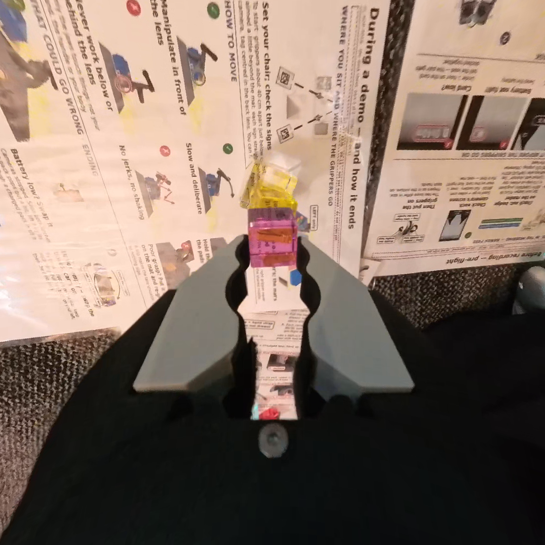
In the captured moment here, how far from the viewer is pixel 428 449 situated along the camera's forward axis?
5.2cm

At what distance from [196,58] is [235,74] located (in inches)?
1.15

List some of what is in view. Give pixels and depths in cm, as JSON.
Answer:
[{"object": "larger printed sheet", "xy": [169, 126], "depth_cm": 20.5}, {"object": "translucent purple cube", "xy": [271, 241], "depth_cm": 12.7}]

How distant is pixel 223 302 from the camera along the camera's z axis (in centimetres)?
8.9

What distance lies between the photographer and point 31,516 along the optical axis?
0.045m

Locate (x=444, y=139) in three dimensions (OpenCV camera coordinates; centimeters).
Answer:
(16.9, -13.0, 24.5)

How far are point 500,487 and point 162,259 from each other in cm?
26.9

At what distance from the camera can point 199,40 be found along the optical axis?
0.596 feet

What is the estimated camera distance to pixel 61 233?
234 millimetres

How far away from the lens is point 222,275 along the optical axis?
0.335 feet

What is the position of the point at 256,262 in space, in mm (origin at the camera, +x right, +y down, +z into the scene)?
(-8, -5, 132)

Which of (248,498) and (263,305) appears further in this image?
(263,305)

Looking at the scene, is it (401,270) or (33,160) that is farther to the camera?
(401,270)

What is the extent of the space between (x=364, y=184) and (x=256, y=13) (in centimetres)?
16.0

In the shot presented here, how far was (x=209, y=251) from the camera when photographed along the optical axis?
0.266 meters

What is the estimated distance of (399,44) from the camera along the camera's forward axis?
202 mm

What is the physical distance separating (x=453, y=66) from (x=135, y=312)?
1.268 feet

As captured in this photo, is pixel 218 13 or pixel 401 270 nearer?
pixel 218 13
